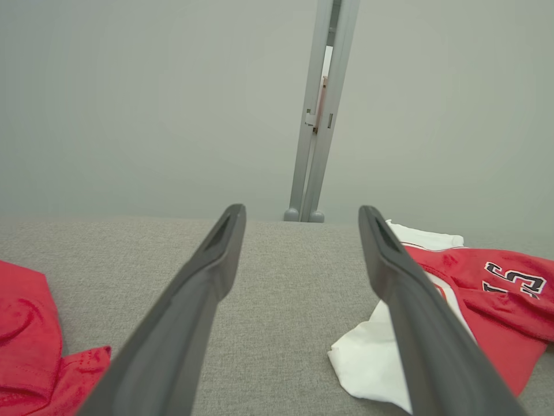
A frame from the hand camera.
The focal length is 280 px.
> Point [389, 388] to point [513, 333], how far?
[A] 22.2 cm [B] 15.2 cm
[B] 15.2 cm
> Distance of point [389, 388] from camera < 40 cm?
[A] No [B] Yes
[B] Yes
> How far does the camera sit from point [344, 73]?
[A] 28.8 cm [B] 62.4 cm
[B] 62.4 cm
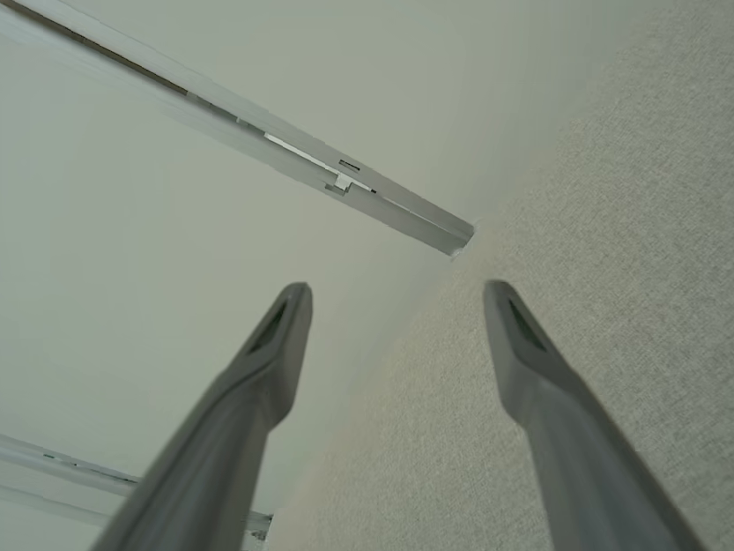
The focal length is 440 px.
> Point [240, 313] to point [15, 281], how far?
[A] 88.9 cm [B] 45.5 cm
[B] 45.5 cm
> Distance of point [192, 435] from camera < 10 cm?
[A] Yes [B] No
[A] Yes
> How far does the camera sit from point [127, 206]?
[A] 78.8 cm [B] 37.7 cm [C] 54.5 cm [D] 26.1 cm
[A] 78.8 cm
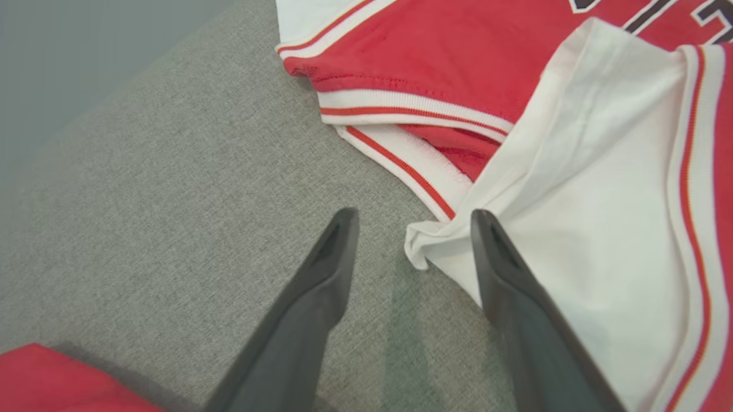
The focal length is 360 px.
> Point [326, 166] to point [267, 216], how far?
[A] 3.9 cm [B] 2.2 cm [C] 0.7 cm [D] 1.3 cm
[A] 3.9 cm
> Distance of point [393, 215] from camera < 10 cm?
[A] Yes [B] No
[B] No
> How far does the camera sit from point [280, 378]?
[A] 6.7 cm [B] 2.3 cm [C] 3.9 cm
[A] 6.7 cm
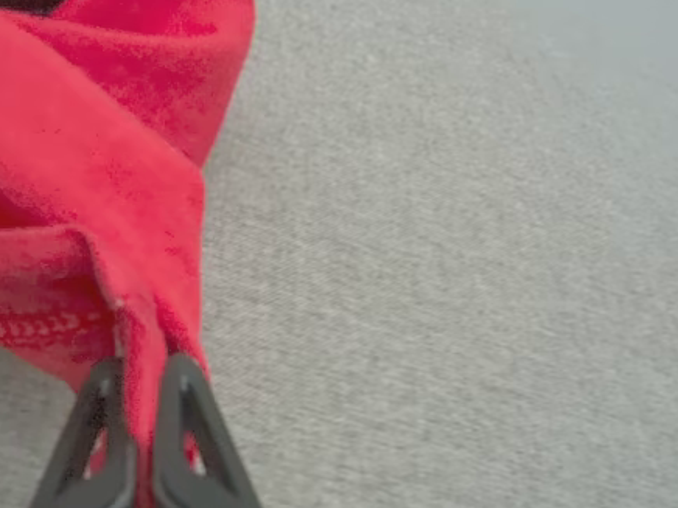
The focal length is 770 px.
> Point [56, 216] to point [555, 56], how far?
[A] 29.0 cm [B] 18.2 cm
[A] 29.0 cm
> Distance of point [621, 202] from camera < 70 cm?
[A] Yes [B] No
[A] Yes
> How far does the camera sit from point [56, 216]?
[A] 2.9 cm [B] 5.7 cm [C] 11.2 cm [D] 1.5 cm
[C] 11.2 cm
